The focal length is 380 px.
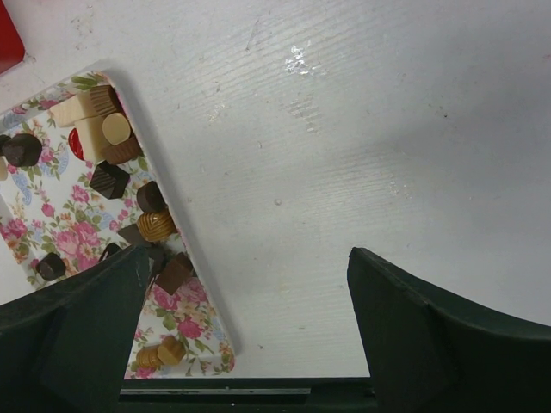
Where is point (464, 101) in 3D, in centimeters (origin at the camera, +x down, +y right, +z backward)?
(-6.5, 11.7, -23.6)

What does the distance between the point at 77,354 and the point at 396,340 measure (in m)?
0.081

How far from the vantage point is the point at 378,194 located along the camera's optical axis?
27.1 centimetres

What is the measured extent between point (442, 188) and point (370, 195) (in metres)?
0.047

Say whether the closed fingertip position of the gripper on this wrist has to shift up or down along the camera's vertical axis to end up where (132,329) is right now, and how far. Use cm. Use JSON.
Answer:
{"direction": "down", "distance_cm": 2.5}

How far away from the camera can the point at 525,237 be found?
10.06 inches

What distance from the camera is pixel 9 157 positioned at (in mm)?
328

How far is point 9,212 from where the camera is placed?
1.238 ft

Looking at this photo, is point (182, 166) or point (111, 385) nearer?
point (111, 385)

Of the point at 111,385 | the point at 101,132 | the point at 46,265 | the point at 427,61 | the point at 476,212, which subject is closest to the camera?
the point at 111,385

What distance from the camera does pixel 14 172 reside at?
13.98 inches

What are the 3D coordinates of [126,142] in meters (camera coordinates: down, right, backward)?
(-0.050, -0.118, -0.287)

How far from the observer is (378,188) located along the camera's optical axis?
0.270 metres

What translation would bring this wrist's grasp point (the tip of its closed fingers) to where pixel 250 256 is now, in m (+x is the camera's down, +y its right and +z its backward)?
(0.025, -0.010, -0.171)

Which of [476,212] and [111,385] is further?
[476,212]

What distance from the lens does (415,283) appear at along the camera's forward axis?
104mm

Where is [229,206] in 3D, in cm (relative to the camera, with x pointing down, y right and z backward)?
(0.0, -3.8, -30.8)

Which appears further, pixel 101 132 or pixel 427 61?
pixel 101 132

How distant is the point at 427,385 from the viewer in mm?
84

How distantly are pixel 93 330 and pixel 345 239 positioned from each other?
22.1 cm

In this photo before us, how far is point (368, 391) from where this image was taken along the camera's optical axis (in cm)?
35.0

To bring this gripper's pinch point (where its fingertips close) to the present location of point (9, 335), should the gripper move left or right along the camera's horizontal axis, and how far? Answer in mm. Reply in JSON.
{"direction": "left", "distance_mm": 35}

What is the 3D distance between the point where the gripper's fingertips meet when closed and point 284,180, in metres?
0.144

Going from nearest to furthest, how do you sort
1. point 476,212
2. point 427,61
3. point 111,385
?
point 111,385
point 427,61
point 476,212

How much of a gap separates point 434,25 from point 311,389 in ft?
1.074

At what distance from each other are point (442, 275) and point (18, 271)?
1.451 ft

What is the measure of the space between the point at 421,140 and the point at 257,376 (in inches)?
10.56
